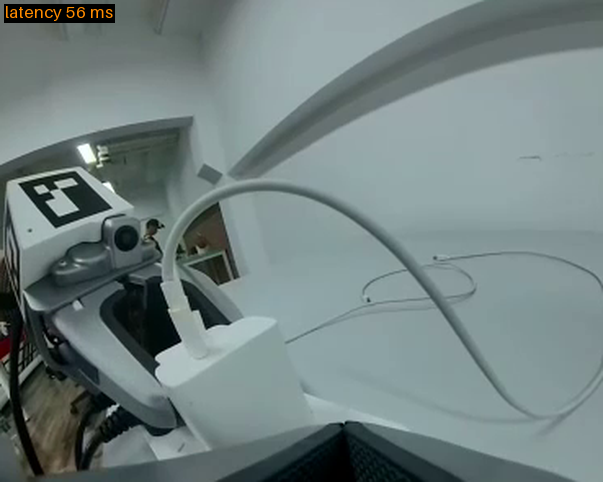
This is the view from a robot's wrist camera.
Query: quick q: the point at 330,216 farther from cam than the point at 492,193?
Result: Yes.
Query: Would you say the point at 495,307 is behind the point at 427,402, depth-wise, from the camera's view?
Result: Yes.
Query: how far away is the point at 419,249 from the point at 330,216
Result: The straight-line distance between the point at 330,216 and the point at 419,249 is 99.1cm.
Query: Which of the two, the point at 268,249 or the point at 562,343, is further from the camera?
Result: Comparing how far the point at 268,249 and the point at 562,343 are from the camera, the farther is the point at 268,249.
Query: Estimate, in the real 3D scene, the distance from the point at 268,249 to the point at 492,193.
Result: A string stretched from the point at 268,249 to the point at 492,193 would measure 204.0cm.
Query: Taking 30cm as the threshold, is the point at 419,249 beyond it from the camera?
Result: Yes.
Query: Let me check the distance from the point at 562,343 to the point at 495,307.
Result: The point at 562,343 and the point at 495,307 sit about 9.5cm from each other.
